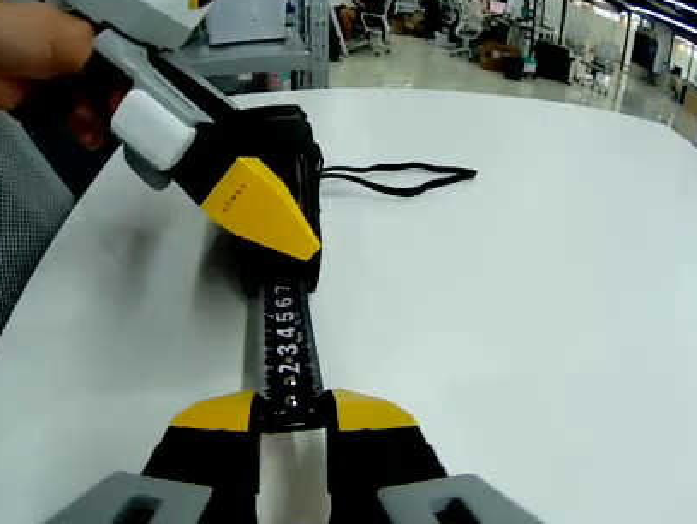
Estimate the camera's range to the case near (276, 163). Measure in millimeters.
167 mm
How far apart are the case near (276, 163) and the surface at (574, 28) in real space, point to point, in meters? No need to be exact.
6.26 m
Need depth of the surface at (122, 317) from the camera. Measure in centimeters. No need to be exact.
17 cm
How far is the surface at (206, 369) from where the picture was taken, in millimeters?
157 mm
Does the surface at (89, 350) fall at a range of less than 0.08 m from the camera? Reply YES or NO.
NO
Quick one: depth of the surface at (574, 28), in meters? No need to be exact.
3.93 m
